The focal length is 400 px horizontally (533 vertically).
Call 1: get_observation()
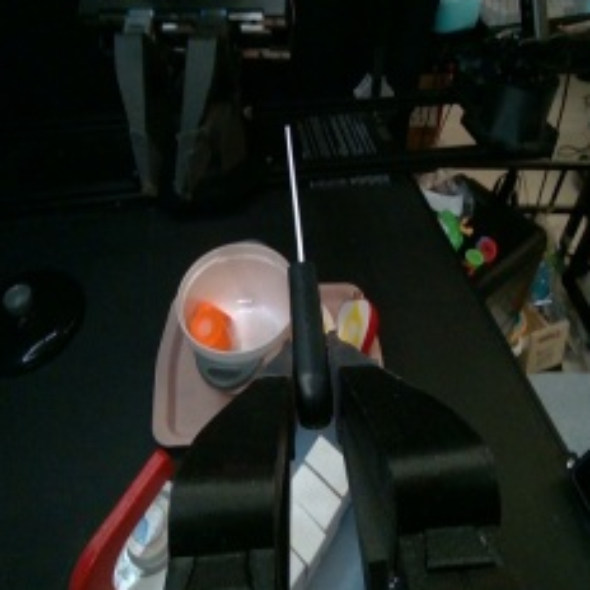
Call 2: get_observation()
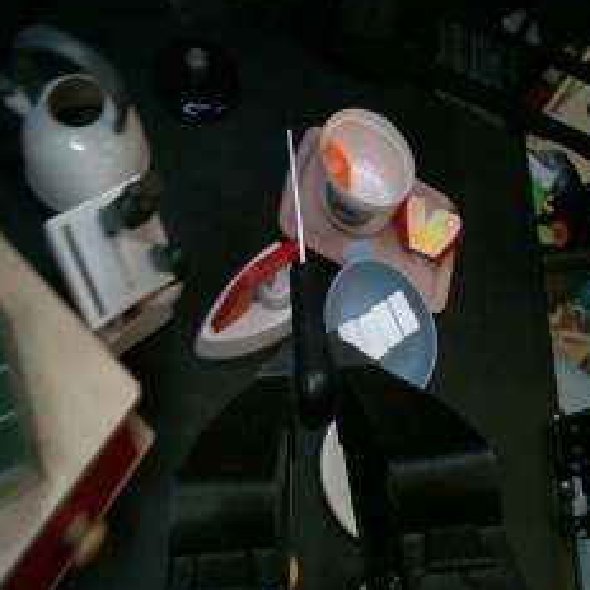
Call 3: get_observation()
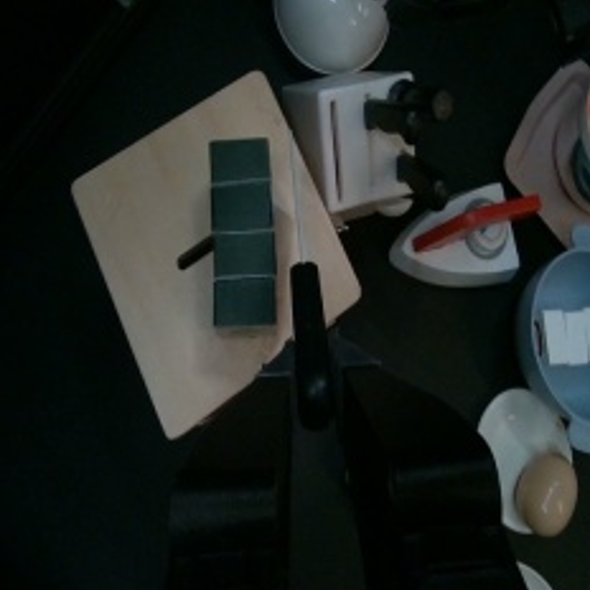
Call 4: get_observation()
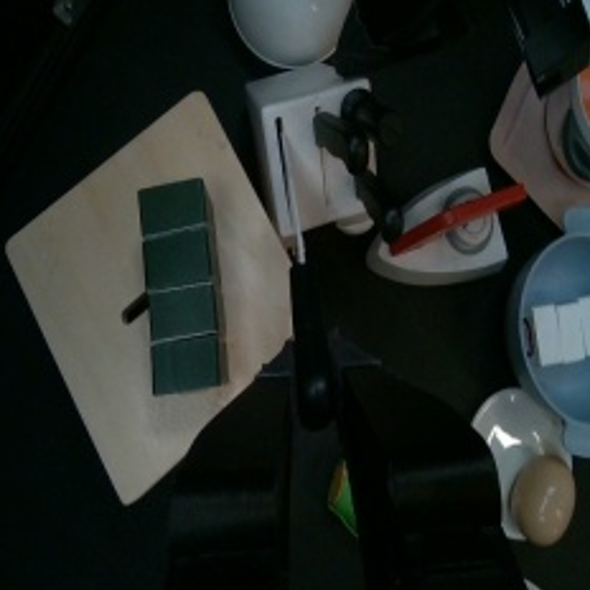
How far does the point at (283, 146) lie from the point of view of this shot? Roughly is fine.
247 mm.
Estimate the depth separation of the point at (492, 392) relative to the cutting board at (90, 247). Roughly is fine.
105 mm.
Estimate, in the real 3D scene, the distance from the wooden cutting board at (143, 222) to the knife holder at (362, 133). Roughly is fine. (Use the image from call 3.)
154 mm.
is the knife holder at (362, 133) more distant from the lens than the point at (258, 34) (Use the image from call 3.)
No.
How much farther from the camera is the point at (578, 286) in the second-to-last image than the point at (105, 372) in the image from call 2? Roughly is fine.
114 mm.
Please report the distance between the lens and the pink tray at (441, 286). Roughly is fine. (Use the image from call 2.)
470 mm.
